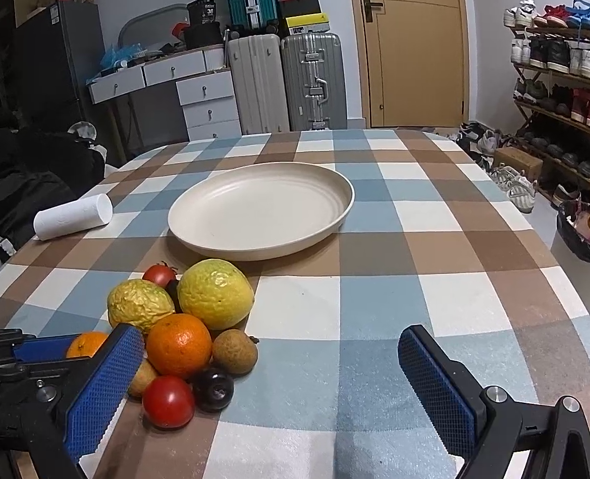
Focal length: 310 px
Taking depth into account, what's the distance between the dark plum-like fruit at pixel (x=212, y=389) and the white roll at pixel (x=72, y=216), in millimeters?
Straight line: 355 mm.
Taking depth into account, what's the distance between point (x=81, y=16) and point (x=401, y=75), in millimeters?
Straight line: 2735 mm.
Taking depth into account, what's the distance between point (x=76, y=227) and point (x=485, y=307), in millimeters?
Straight line: 496 mm.
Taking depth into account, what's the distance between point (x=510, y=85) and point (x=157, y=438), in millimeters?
Straight line: 2916 mm.
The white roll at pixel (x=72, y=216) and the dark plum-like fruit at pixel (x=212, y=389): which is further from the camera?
The white roll, by depth.
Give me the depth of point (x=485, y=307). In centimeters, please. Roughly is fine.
Roughly 21 cm.
